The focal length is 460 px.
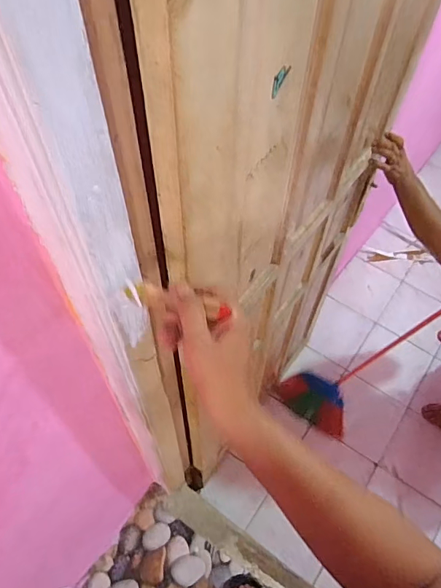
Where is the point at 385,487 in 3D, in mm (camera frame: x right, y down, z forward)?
(645, 759, 1689)

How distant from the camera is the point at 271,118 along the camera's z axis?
1.846 ft

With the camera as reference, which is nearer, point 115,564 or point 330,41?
point 330,41

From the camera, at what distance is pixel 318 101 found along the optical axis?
656mm

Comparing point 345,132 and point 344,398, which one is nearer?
point 345,132

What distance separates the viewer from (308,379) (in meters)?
1.85

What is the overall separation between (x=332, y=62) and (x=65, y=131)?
17.26 inches

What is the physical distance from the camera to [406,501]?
5.456ft

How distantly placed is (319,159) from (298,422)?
1.28 metres

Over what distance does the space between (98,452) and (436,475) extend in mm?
1473

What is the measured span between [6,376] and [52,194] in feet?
0.85

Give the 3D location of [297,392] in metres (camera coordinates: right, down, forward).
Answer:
(0.321, 0.415, 1.862)

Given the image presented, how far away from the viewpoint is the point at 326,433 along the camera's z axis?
1.84 metres

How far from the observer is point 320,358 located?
199.3 centimetres

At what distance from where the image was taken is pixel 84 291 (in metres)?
0.48

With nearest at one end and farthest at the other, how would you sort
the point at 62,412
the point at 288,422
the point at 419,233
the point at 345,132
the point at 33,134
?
the point at 33,134 → the point at 62,412 → the point at 345,132 → the point at 419,233 → the point at 288,422

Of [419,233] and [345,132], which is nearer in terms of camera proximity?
[345,132]

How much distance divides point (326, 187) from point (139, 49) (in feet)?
2.11

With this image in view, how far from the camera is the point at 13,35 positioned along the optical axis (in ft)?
0.91

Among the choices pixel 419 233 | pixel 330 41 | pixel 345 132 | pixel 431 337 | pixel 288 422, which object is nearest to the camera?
pixel 330 41

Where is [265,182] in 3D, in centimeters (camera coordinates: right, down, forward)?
(6.2, -14.8, 63.3)

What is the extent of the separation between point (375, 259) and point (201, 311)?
2116 millimetres

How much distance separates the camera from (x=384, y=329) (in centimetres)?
206.4
